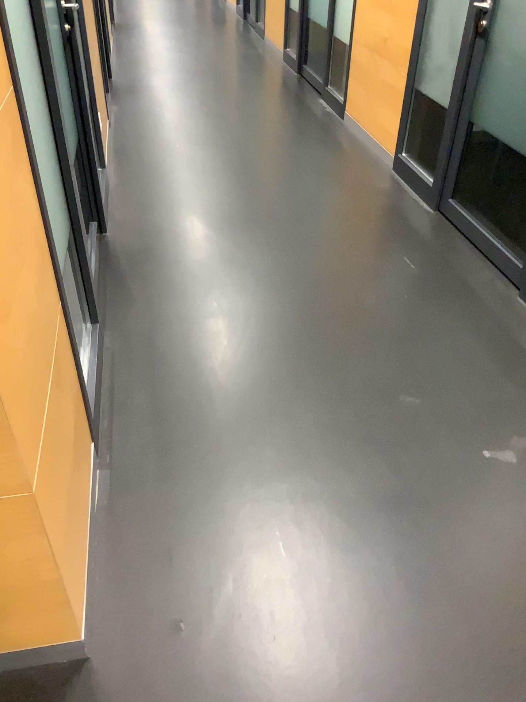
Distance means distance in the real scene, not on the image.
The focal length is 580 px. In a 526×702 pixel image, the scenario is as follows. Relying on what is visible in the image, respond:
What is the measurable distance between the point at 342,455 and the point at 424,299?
3.35ft

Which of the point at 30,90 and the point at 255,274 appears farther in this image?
the point at 255,274

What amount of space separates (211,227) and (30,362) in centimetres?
213

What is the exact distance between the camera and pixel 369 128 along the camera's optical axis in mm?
4133

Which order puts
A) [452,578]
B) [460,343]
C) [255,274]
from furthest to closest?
[255,274], [460,343], [452,578]

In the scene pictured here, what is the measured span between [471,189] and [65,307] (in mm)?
2826

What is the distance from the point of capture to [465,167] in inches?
148

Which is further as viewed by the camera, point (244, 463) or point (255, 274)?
point (255, 274)

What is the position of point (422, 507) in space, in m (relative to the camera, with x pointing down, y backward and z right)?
(0.47, -1.66, 0.46)

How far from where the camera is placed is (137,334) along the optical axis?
2299 mm

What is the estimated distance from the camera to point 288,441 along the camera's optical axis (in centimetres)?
186

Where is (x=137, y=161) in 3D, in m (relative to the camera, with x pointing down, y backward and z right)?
(-1.20, -3.85, -0.83)

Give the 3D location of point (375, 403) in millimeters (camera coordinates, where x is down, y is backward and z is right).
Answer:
(205, -2004, 390)

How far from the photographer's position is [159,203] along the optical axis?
3.30 meters

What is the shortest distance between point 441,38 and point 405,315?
61.2 inches

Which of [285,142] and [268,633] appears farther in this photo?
[285,142]

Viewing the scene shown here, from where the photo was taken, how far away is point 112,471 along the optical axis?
176 centimetres

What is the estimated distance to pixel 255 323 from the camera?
2.38 meters

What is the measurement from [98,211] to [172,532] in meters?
2.13

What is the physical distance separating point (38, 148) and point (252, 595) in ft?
4.26

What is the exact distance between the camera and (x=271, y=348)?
7.38 ft

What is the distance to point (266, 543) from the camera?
5.12 ft

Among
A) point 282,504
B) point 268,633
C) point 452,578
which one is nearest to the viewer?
point 268,633
